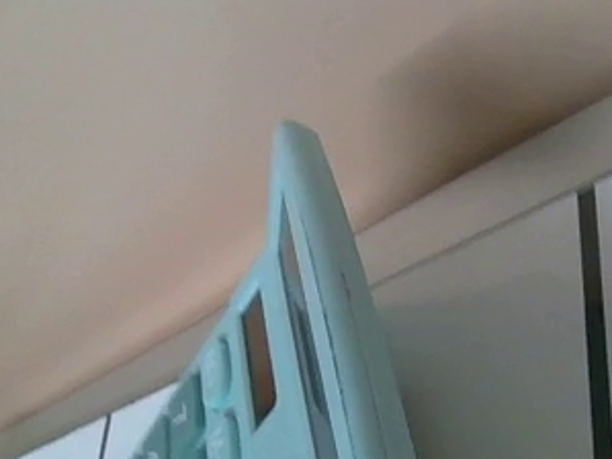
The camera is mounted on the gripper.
Input: What's the camera's distance to point x=191, y=140?
Output: Around 208 millimetres.
Input: Which is closer to where the photo was taken from, point x=283, y=199 or point x=336, y=162?
Output: Point x=283, y=199.
Input: What distance is point x=518, y=322 from the camera at?
Output: Around 147 millimetres.
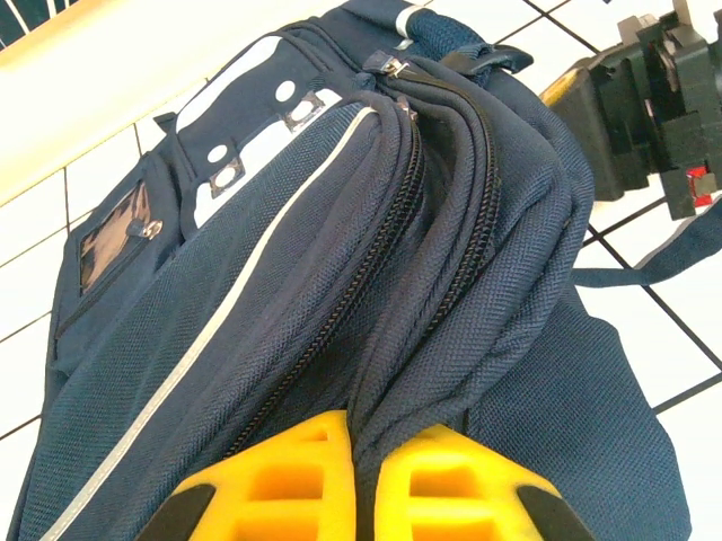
Input: What's the camera's distance to point x=681, y=160?
Output: Around 170 millimetres.
Input: Which is closer to where the photo was taken from, point x=23, y=320 or point x=484, y=265?
Output: Point x=484, y=265.
Input: What distance is point x=333, y=307 from the camera at?
Output: Around 104 millimetres.
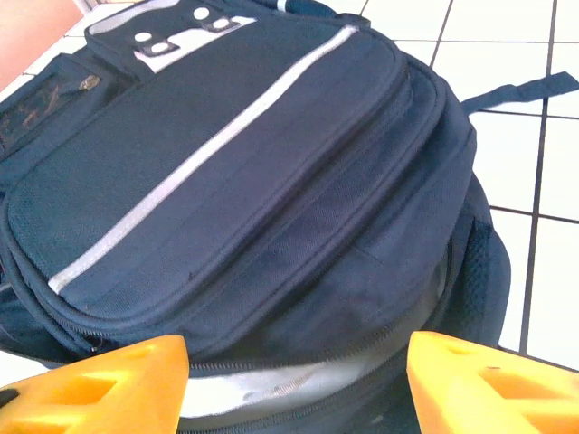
Input: What's the camera's distance to point x=435, y=84?
Output: Around 191 millimetres.
Input: What distance is point x=446, y=163 from the camera at?
Output: Around 170 millimetres.
